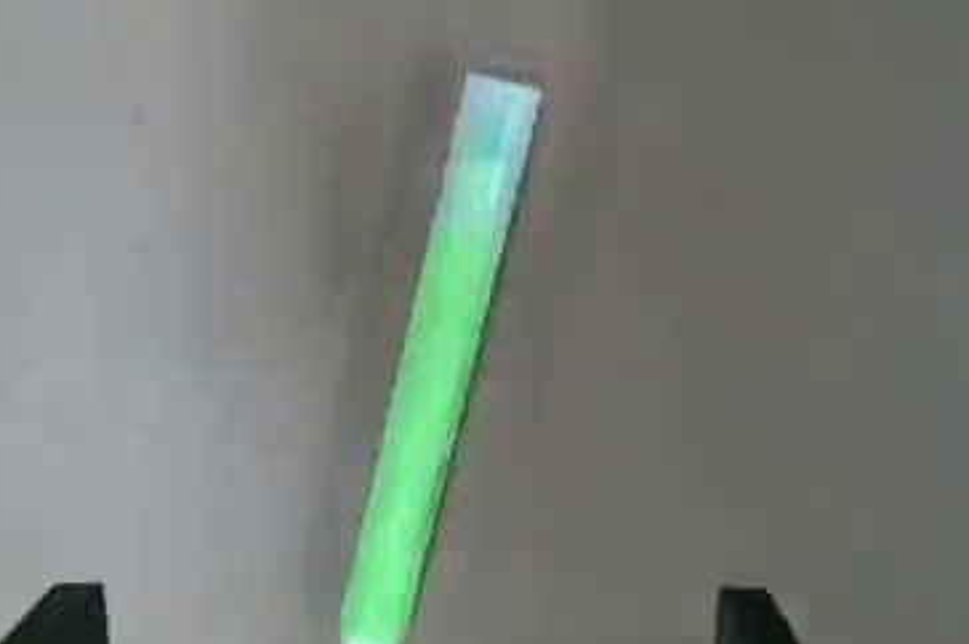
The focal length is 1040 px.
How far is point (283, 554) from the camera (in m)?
0.234
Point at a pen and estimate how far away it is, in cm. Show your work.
Position in the image: (432, 371)
Opposite edges: (397, 365), (475, 383)
Size in the image = √((475 - 397)² + (383 - 365)²) = 80 px
Physical size ≈ 1.7 cm
Depth = focal length × physical size / size in the image = 1040 × 1.7 / 80 = 22.1 cm
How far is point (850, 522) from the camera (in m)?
0.231
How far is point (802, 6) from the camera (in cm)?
20.6
